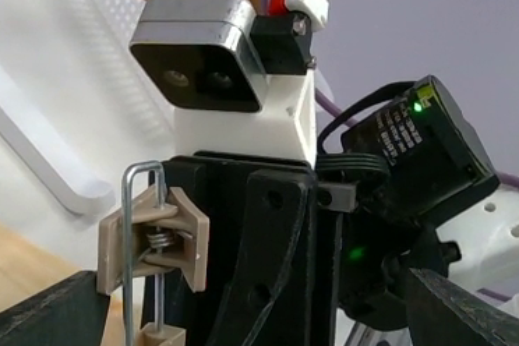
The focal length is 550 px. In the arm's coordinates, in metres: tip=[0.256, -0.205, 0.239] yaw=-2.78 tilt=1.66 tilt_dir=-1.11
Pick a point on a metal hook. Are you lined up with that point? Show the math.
Metal hook: at (158, 176)
Spot straight below the gripper: (177, 328)
Gap right in the picture ≈ -0.030 m
Gap up in the picture ≈ 0.028 m
Picture right, in the arm's axes = (cos(yaw), sin(yaw)) = (cos(-2.78), sin(-2.78)) = (-0.935, -0.354)
Picture up, in the arm's axes = (-sin(yaw), cos(yaw)) = (0.354, -0.935)
Move = gap right × picture right + gap up × picture up = -0.030 × (-0.935, -0.354) + 0.028 × (0.354, -0.935) = (0.038, -0.016) m
Target = tip + move = (0.256, -0.205) + (0.038, -0.016) = (0.294, -0.221) m
Length of the move = √(0.038² + (-0.016)²) = 0.041 m
Lined up (within 0.02 m)? 0.041 ≥ 0.02, so no
